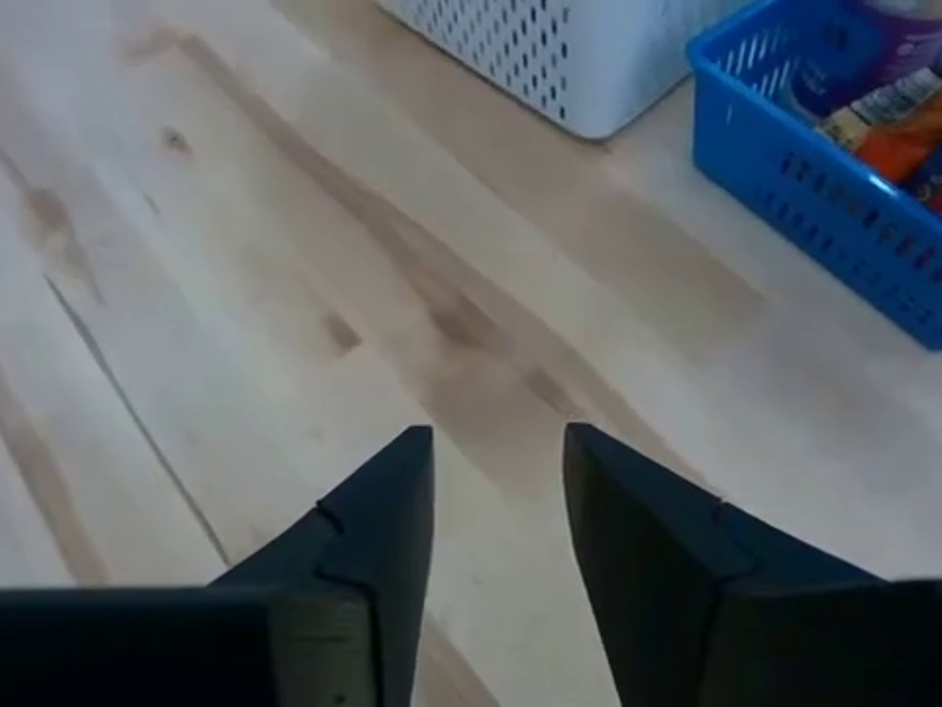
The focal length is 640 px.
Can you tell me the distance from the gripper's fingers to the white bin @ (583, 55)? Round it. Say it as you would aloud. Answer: twenty centimetres
